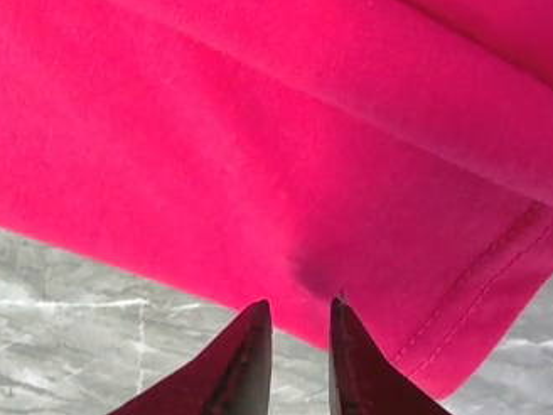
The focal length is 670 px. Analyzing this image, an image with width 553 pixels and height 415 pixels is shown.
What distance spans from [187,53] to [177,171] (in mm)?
29

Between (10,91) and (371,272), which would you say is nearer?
(10,91)

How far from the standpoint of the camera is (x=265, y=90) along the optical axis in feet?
0.450

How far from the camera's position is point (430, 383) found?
174 mm

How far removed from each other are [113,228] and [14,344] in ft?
0.230

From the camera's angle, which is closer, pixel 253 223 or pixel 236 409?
pixel 236 409

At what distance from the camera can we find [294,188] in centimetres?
15.1

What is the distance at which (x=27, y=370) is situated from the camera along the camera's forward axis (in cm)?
21.4

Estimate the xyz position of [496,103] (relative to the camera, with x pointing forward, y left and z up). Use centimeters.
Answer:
(12.5, -4.2, 2.0)

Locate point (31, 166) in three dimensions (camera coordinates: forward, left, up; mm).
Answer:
(152, 54, 9)

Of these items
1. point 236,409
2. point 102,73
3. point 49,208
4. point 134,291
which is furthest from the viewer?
point 134,291

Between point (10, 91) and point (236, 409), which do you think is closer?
point (236, 409)

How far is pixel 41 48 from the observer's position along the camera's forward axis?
0.438 ft

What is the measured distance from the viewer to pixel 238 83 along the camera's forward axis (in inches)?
5.38

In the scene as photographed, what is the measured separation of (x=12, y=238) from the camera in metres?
0.174

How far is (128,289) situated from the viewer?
184 mm

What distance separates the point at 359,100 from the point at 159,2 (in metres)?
0.041

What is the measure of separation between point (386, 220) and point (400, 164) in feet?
0.051

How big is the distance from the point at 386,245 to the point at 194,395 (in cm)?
7.8

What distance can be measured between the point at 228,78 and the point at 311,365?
10.2cm

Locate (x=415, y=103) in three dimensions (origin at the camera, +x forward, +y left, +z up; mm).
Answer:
(125, -26, 20)

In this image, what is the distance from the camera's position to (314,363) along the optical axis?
0.662ft

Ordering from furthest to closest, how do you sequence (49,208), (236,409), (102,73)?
(49,208), (102,73), (236,409)
